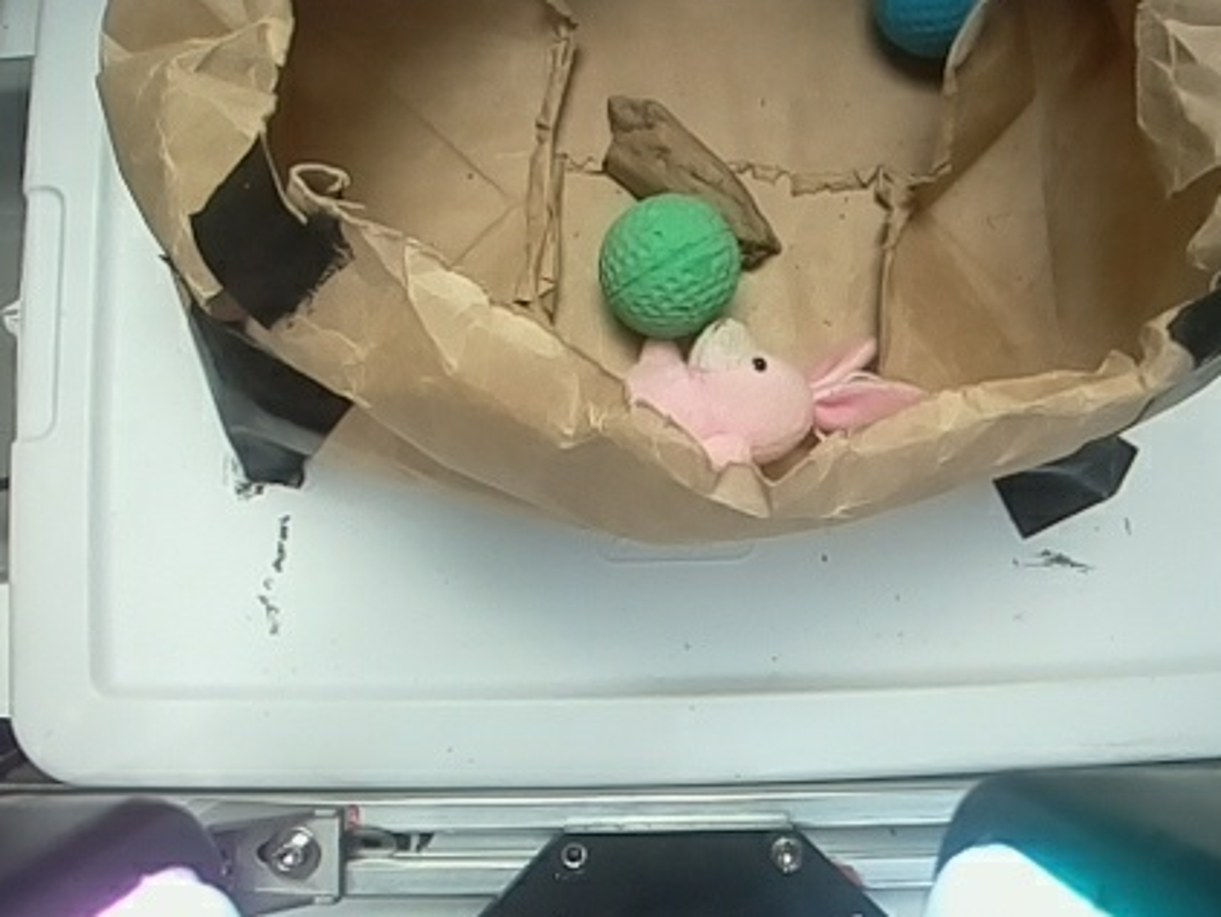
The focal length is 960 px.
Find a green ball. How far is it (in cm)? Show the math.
Pixel: (669, 270)
Opposite edges: (671, 195), (671, 342)
Size in the image = 342 − 195 = 147 px
Real size ≈ 3.9 cm
Depth = focal length × real size ÷ size in the image = 960 × 3.9 ÷ 147 = 25.5 cm
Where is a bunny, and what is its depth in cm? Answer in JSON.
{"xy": [747, 397], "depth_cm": 25.4}
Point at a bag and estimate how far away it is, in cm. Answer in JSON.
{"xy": [397, 342], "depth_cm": 17.4}
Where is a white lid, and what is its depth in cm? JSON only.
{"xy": [687, 643], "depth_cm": 27.8}
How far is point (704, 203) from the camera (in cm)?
25.9
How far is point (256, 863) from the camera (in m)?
0.263
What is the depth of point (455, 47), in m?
0.291
